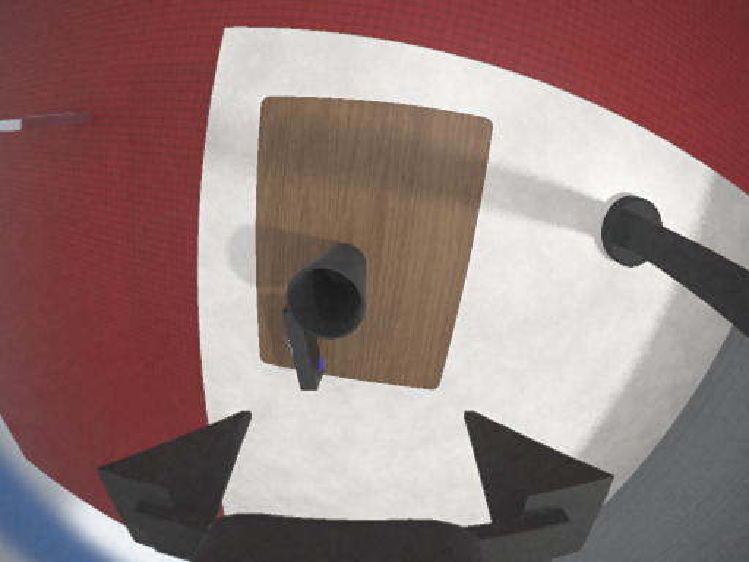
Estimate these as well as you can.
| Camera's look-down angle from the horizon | 67 degrees |
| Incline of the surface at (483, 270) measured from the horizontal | 0 degrees |
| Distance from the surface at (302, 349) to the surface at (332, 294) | 3 inches |
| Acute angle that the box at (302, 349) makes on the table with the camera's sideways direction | 84 degrees |
